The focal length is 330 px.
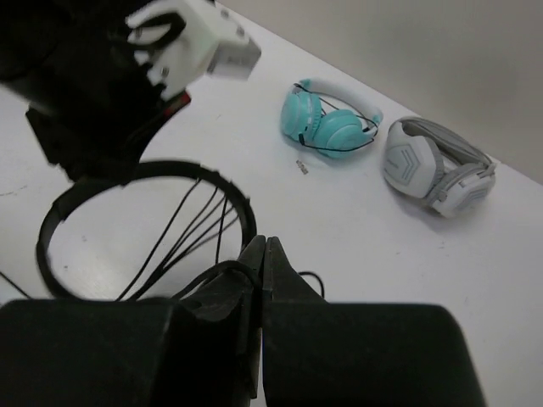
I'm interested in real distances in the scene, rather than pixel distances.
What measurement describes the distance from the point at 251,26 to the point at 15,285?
685 mm

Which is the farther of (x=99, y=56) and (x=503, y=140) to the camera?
(x=503, y=140)

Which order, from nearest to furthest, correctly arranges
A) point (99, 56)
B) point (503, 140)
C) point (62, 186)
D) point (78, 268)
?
1. point (99, 56)
2. point (78, 268)
3. point (62, 186)
4. point (503, 140)

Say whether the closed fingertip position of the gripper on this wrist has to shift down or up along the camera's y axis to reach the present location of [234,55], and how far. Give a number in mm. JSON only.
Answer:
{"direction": "up", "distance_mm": 115}

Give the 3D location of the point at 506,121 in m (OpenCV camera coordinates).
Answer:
(0.429, -0.150, 0.622)

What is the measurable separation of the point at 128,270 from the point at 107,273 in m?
0.024

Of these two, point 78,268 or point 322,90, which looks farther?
point 322,90

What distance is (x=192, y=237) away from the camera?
451mm

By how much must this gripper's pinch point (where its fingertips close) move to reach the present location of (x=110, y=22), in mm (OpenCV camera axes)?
(-78, -108, 14)

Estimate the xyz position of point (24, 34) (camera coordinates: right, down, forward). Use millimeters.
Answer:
(-114, -75, 147)

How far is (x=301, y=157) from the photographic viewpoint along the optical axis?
0.575m

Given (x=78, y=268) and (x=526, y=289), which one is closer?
(x=78, y=268)

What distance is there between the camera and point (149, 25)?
211 mm

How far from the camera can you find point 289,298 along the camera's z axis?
7.9cm

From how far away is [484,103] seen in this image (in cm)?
62.2

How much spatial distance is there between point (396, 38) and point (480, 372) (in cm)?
57.4

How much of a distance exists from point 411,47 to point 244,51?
1.728 ft

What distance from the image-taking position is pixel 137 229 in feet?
1.448

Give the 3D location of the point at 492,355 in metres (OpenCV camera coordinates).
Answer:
(0.287, 0.208, 0.443)

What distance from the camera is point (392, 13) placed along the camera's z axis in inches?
23.96

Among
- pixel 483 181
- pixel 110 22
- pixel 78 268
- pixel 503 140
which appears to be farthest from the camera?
pixel 503 140

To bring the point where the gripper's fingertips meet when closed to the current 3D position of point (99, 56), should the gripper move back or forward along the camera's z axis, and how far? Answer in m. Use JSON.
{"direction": "forward", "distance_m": 0.035}

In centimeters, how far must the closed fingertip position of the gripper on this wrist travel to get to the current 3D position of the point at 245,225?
17.5

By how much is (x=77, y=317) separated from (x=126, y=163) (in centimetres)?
26.2

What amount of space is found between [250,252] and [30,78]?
143mm

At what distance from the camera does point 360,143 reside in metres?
0.566

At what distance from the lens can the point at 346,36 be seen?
685 millimetres
